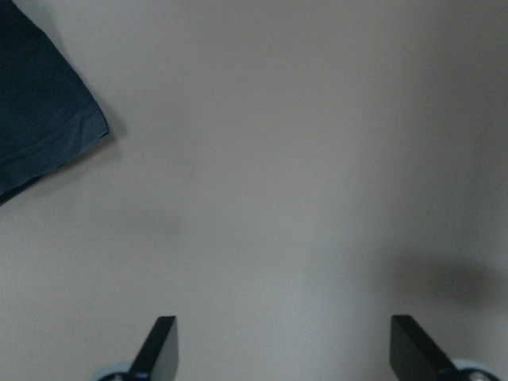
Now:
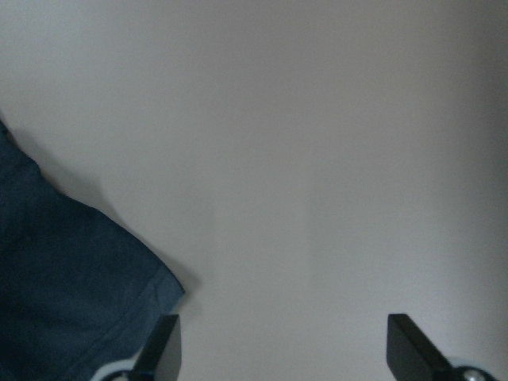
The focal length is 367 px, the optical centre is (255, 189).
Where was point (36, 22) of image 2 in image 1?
out of view
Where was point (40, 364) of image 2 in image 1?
out of view
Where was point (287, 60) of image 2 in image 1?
out of view
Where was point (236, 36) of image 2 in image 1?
out of view
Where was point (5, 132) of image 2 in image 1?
out of view
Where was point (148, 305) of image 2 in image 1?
[70, 134]
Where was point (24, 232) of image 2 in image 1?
out of view
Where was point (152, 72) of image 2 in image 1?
out of view
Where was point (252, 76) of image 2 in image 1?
out of view
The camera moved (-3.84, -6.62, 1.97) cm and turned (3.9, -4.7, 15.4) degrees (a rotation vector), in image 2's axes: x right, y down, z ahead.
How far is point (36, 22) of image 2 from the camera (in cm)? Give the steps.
In image 1: out of view, so can't triangulate
Depth by eye ≈ 30.8 cm
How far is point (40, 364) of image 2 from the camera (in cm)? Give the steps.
In image 1: out of view, so can't triangulate
Depth by eye ≈ 23.2 cm
